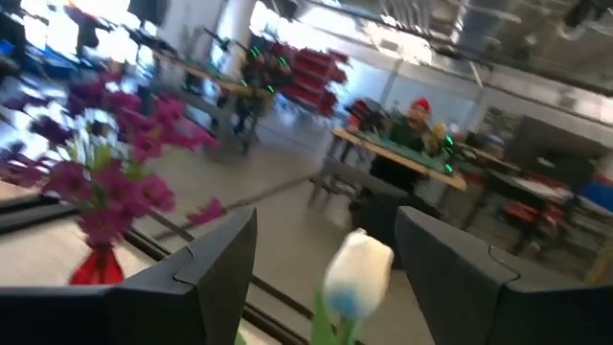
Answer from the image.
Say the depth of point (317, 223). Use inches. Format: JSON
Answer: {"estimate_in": 115.6}
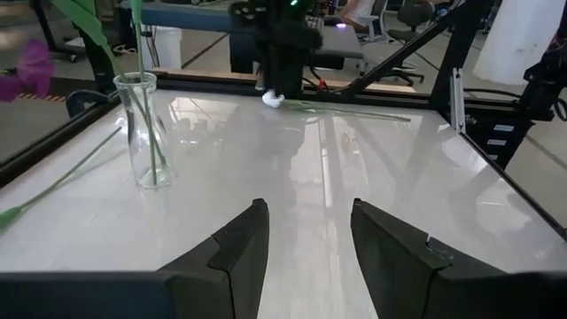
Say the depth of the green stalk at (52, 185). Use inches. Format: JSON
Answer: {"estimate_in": 15.1}
